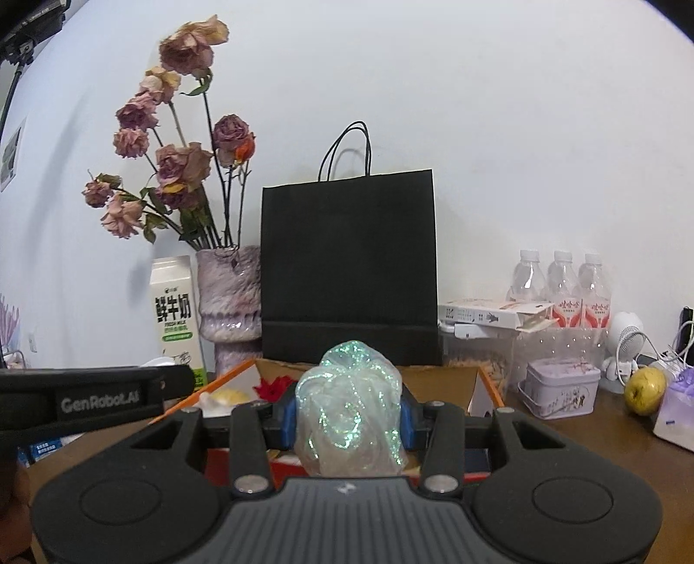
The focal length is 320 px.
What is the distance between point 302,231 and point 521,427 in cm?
40.9

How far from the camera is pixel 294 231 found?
0.444m

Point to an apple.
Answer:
[643, 389]

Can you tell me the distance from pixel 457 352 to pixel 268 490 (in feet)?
1.331

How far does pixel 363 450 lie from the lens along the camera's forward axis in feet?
0.336

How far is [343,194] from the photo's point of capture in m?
0.418

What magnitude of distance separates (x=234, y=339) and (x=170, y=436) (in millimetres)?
417

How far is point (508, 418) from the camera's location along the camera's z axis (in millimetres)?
82

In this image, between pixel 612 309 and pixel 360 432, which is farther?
pixel 612 309

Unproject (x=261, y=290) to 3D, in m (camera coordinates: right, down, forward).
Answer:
(-0.128, -0.034, 0.468)

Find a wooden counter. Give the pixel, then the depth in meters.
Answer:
[607,438], 0.283 meters

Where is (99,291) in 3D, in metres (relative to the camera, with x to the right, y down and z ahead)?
(-0.715, -0.063, 0.721)

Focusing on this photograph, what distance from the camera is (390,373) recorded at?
0.412 feet

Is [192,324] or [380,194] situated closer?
[380,194]

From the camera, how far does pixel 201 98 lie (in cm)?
54.6

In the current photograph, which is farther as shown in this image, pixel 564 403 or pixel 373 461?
pixel 564 403

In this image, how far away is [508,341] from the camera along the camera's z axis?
1.300 feet

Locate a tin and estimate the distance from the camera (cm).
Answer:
(561, 388), 35.4 cm

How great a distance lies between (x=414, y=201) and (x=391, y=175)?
0.047 metres

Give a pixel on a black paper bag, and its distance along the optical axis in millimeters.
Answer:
(347, 269), 431 millimeters

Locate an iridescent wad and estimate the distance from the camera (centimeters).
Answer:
(349, 411), 11.0 centimeters

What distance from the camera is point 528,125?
16.69 inches
